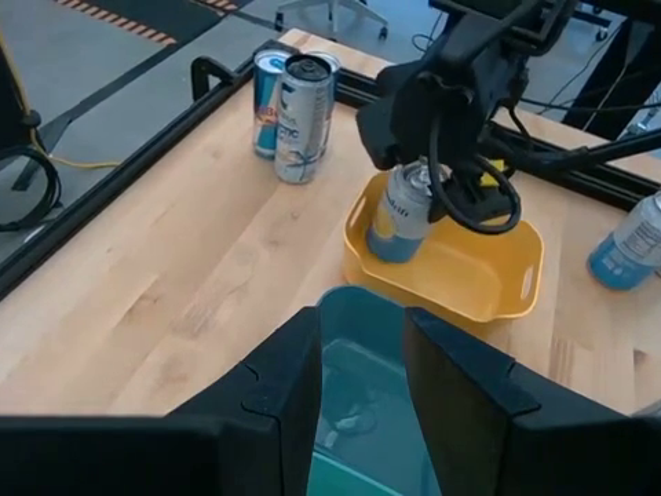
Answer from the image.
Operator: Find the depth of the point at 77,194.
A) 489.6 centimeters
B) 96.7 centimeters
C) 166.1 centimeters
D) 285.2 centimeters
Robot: C) 166.1 centimeters
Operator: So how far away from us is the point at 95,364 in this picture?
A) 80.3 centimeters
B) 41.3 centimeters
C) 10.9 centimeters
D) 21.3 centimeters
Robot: B) 41.3 centimeters
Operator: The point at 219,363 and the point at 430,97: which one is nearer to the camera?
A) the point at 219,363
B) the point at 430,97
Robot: B) the point at 430,97
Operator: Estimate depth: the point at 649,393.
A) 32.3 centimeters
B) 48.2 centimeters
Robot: B) 48.2 centimeters
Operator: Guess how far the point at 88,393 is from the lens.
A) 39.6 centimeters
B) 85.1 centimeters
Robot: A) 39.6 centimeters
